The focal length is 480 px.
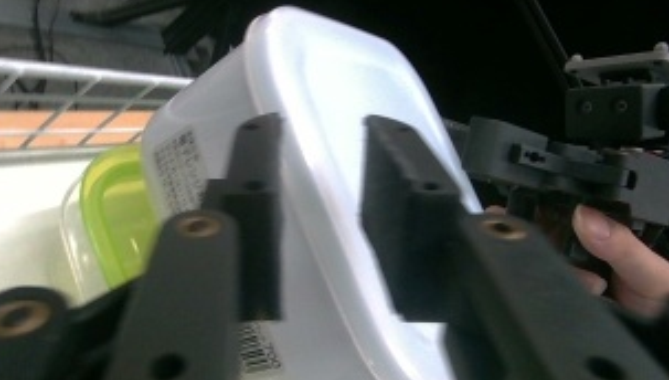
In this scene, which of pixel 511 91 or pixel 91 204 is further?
pixel 511 91

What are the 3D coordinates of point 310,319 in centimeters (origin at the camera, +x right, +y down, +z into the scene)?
(-0.7, 3.6, 13.4)

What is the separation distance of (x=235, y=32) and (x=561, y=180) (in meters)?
1.47

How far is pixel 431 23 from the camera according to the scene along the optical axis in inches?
49.63

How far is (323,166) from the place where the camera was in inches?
4.98

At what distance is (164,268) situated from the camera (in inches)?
2.50

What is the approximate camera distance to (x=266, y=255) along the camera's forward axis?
0.271ft

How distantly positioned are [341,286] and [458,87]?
120.6cm

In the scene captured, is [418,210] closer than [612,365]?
No

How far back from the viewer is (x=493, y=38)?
1193mm

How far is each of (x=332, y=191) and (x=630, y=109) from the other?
0.22 metres

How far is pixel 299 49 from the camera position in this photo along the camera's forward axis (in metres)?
0.14

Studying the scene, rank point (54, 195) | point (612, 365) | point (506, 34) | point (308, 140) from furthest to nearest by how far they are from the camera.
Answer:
point (506, 34), point (54, 195), point (308, 140), point (612, 365)

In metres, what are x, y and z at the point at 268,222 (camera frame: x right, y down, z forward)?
(-0.011, 0.005, 0.081)

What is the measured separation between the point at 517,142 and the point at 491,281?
0.17m

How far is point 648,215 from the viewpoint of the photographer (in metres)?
0.24

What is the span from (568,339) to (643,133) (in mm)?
251

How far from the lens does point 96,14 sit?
4.501 feet

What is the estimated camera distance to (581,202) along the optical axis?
0.848 feet

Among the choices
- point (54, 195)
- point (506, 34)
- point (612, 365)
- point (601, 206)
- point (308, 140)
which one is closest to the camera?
point (612, 365)

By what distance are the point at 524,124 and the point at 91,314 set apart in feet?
4.09

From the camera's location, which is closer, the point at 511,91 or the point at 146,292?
the point at 146,292

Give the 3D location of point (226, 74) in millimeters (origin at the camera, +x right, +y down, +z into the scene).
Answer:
(-31, -33, 135)
